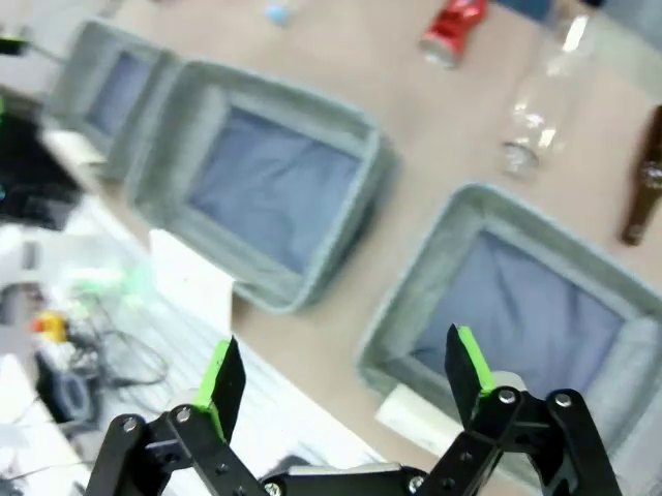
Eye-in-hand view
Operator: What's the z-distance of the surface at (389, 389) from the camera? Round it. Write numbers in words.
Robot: Thirty-five centimetres.
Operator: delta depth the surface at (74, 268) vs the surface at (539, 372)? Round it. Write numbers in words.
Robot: Thirty centimetres.
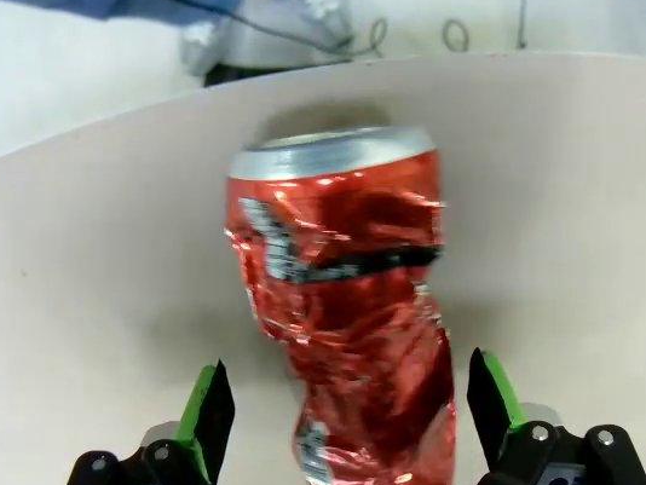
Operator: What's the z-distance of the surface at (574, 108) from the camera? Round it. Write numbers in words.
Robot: Thirteen centimetres.
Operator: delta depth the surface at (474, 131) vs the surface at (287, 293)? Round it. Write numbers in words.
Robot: Three centimetres.
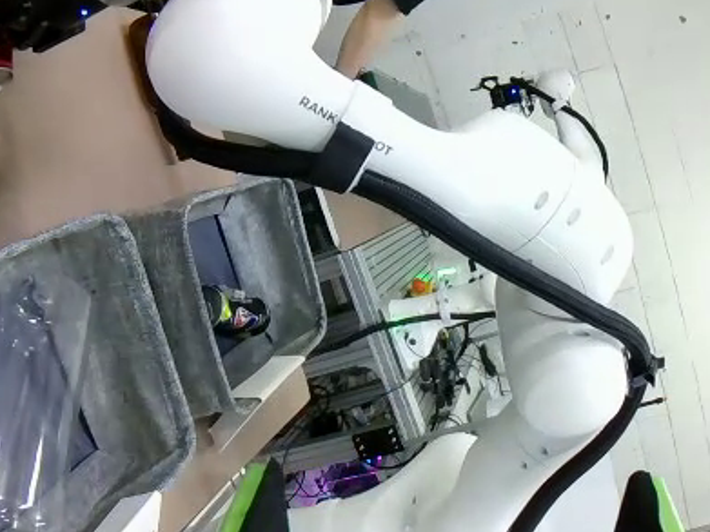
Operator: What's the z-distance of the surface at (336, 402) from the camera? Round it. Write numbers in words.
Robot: Two hundred eleven centimetres.
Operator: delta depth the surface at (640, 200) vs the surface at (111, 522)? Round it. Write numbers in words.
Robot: Two hundred sixty-four centimetres.
